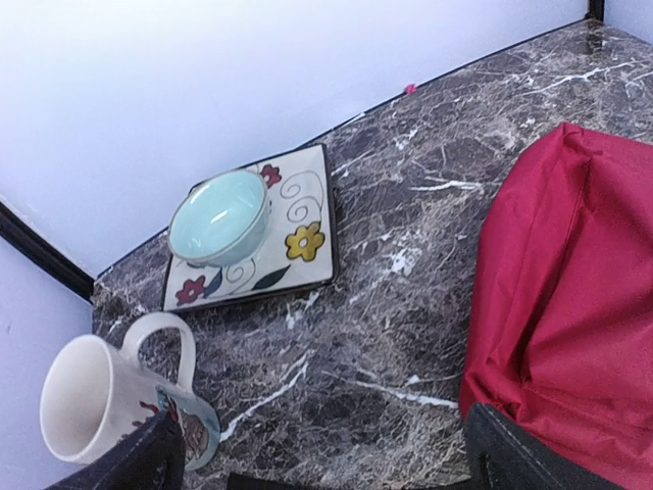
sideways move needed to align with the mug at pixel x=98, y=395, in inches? left: 7.2 in
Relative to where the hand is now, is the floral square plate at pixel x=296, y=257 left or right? left
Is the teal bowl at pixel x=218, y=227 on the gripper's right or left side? left
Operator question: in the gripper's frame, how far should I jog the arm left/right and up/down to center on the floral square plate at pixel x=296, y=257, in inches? left: 1.0 in and down: 2.7 in
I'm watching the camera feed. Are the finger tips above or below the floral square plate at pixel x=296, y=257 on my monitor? below
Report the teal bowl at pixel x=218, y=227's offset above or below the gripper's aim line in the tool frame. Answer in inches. down: 1.9 in
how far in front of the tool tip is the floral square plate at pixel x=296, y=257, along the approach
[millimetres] 259 mm
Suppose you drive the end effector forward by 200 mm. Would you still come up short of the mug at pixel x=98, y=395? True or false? false
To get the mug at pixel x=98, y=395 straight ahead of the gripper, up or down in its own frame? down
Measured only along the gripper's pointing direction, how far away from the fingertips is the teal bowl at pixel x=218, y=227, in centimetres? 29.1 cm
